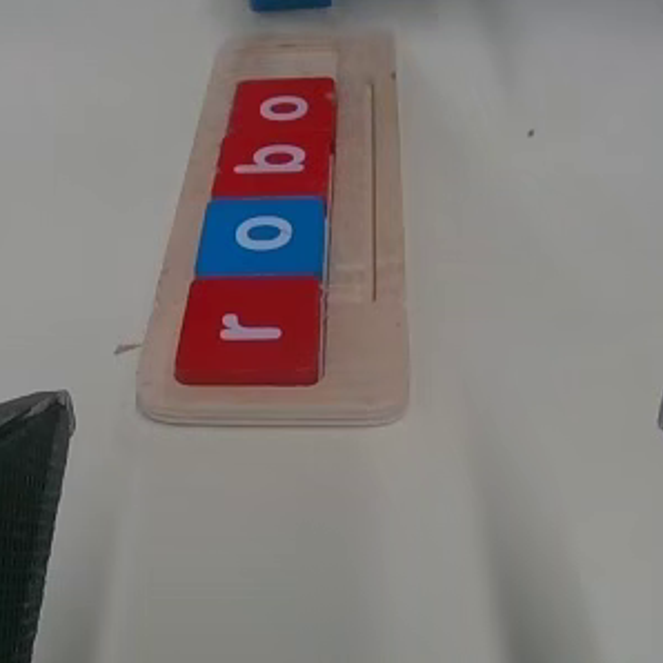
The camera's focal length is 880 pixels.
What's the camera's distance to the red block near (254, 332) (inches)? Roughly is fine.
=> That's 8 inches.
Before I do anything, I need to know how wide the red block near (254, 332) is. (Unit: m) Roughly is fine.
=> About 0.03 meters.
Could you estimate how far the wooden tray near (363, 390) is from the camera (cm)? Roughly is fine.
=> Around 19 centimeters.
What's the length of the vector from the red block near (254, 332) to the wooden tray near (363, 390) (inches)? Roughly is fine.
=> That's roughly 1 inch.
